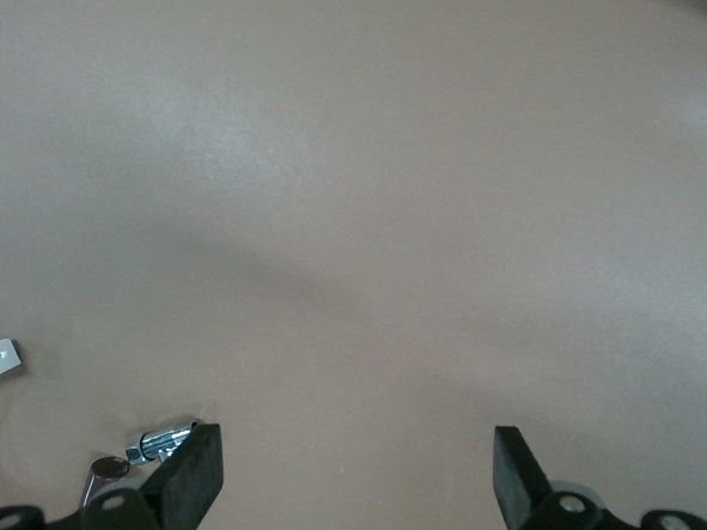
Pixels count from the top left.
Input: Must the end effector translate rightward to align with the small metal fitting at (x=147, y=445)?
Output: no
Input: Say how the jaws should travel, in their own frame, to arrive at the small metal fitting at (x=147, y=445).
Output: 19.0 centimetres left, 9.8 centimetres down, 21.3 centimetres forward
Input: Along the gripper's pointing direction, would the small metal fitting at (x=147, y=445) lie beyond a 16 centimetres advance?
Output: yes
